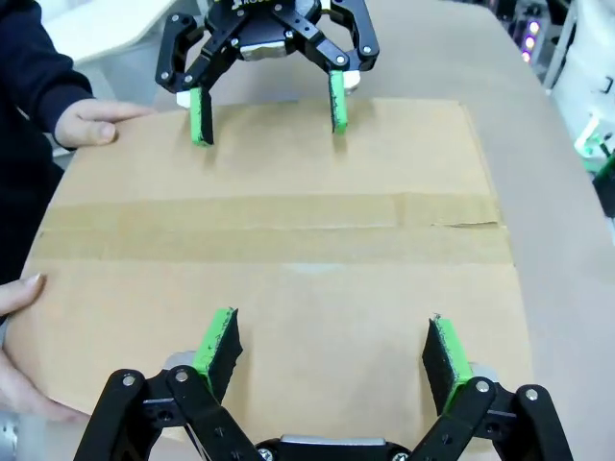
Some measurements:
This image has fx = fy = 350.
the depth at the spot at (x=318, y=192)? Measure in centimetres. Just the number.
18.9
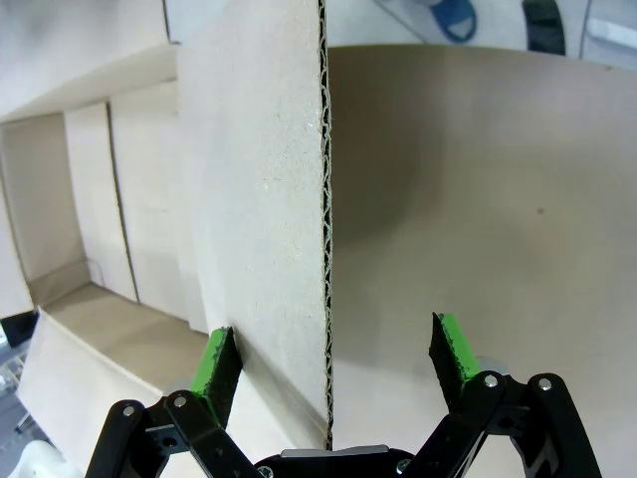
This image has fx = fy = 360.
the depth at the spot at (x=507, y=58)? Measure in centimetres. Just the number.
17.2
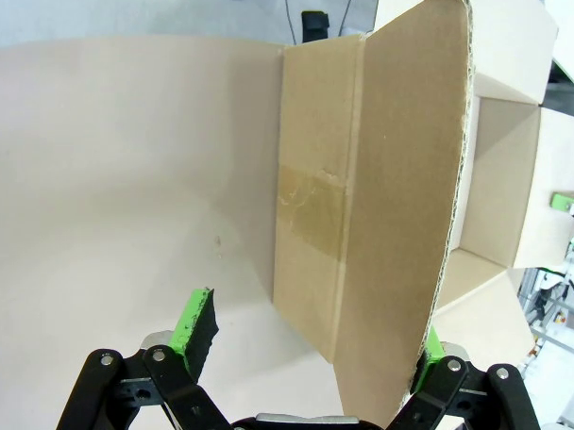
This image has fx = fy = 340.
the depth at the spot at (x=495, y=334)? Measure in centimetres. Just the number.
36.3
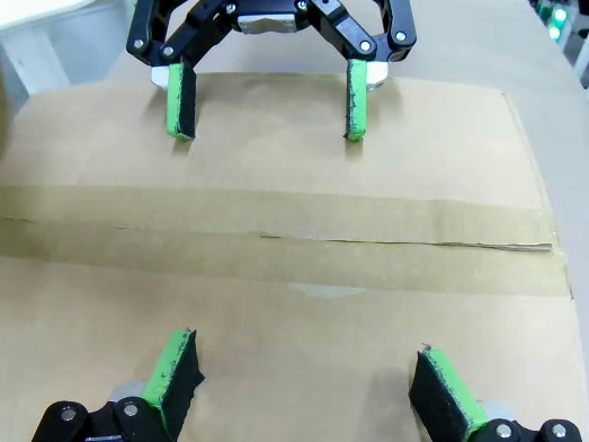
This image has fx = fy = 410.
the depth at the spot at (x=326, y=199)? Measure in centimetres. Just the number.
18.6
